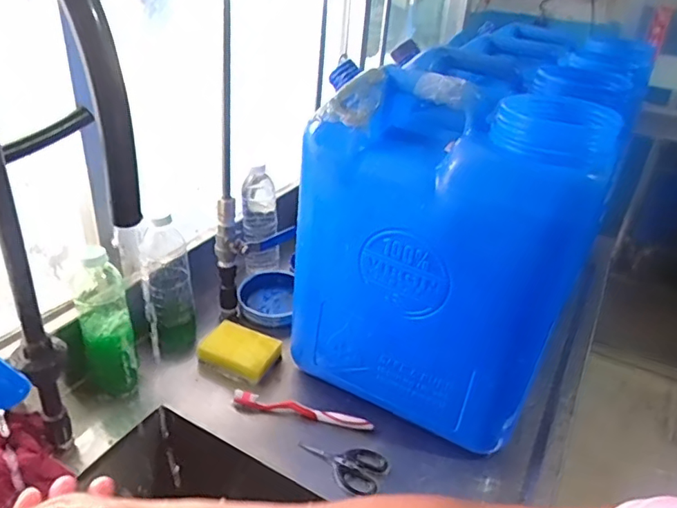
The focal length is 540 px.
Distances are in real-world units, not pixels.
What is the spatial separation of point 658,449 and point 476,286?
5.197 feet

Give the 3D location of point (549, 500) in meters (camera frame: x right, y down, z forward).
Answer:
(0.240, 0.281, 0.611)

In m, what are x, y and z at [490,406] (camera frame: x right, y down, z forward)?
(0.171, 0.172, 0.604)

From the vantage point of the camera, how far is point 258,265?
3.277 feet

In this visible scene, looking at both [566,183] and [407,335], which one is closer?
[566,183]

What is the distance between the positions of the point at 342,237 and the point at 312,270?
0.082 meters

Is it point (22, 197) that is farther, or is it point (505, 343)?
point (22, 197)

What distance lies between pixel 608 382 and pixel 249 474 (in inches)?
75.88

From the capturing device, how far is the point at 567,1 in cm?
182.4

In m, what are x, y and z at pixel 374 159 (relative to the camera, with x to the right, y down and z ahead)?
(0.038, -0.101, 0.570)

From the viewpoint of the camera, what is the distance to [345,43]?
4.139 feet

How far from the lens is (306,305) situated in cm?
70.3

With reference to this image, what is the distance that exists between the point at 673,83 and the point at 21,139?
6.004 feet

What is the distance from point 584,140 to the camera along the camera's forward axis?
18.92 inches

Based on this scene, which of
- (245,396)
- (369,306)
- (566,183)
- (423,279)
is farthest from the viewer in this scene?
(245,396)

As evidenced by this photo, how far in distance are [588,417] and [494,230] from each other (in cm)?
157.0

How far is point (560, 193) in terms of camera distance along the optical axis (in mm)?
499

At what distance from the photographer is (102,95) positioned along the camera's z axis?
0.312 metres

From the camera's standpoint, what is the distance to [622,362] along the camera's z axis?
207.9 cm

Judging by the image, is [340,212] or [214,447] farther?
[214,447]

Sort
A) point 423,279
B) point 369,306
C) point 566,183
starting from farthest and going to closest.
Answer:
point 369,306
point 423,279
point 566,183

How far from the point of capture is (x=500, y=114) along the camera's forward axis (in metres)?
0.529

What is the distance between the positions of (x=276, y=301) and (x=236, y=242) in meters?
0.153
